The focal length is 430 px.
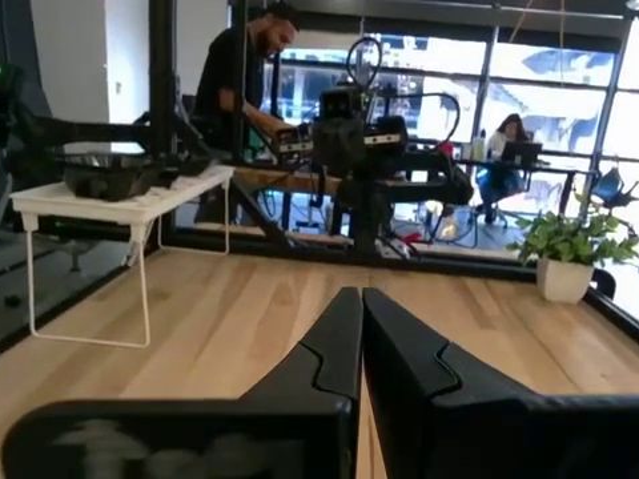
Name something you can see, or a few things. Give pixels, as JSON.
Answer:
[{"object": "person", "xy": [226, 73]}]

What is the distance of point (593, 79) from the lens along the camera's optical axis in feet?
13.715

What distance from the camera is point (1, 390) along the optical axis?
38.0 centimetres

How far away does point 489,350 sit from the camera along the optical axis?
513 mm

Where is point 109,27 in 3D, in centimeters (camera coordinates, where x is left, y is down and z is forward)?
(159.8, -162.1, 329.9)

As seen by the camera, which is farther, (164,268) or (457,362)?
(164,268)

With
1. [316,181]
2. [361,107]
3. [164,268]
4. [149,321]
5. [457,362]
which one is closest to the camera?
[457,362]

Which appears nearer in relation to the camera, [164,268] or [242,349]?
[242,349]

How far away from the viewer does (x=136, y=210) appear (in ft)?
1.348

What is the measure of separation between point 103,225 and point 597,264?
0.701 metres

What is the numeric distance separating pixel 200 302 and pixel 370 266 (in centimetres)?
31.9

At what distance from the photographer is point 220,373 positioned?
429 mm

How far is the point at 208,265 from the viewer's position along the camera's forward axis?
0.715 metres

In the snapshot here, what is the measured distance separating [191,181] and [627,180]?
5003mm

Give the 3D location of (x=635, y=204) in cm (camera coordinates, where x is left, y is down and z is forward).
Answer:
(-323.0, -36.1, 430.5)

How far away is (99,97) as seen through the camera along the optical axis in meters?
3.369

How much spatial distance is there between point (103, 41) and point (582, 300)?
144.25 inches

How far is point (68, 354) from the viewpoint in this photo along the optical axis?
1.444ft
